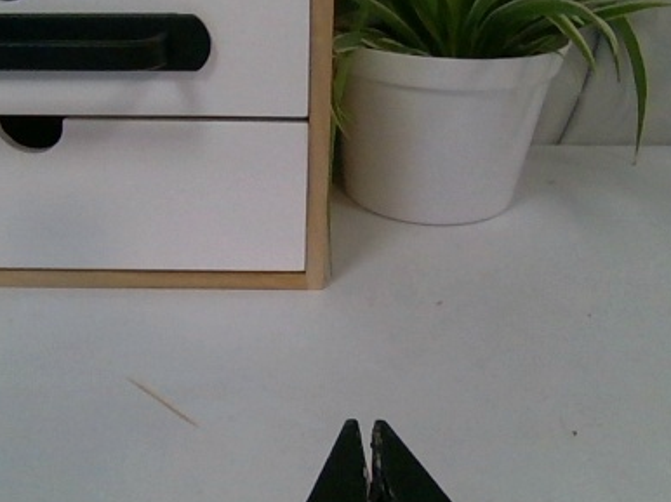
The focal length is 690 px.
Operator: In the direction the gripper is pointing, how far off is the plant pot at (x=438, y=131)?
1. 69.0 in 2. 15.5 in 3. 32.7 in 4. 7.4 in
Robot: 2. 15.5 in
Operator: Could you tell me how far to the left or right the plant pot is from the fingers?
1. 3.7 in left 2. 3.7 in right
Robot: 2. 3.7 in right
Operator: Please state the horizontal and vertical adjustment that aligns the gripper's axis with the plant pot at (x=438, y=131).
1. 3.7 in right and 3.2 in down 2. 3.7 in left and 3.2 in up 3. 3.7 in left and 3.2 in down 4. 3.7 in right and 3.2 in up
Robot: 1. 3.7 in right and 3.2 in down
